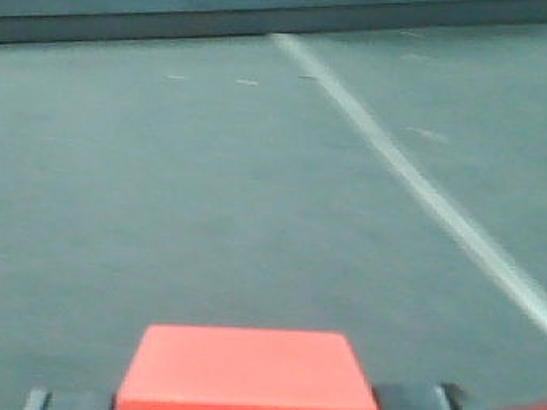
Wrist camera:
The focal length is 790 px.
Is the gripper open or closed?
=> It's not clear, because the gripper's fingers can't be made out well enough to tell.
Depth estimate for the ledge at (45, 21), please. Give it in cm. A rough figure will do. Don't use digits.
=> One hundred twenty-one centimetres
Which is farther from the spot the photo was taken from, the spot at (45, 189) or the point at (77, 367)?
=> The spot at (45, 189)
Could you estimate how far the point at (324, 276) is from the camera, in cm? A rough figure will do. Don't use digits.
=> Sixty-nine centimetres
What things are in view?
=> Grey-green surface, pale line, dark strip, red-orange part, small light marks
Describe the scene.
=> A flat grey-green surface fills most of the view, with a pale line running diagonally across its right side and a few small light marks. A dark strip runs along the far edge, and a red-orange part with dark pieces beside it shows at the bottom.
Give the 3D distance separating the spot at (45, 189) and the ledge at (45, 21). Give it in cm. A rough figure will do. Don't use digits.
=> Forty-nine centimetres
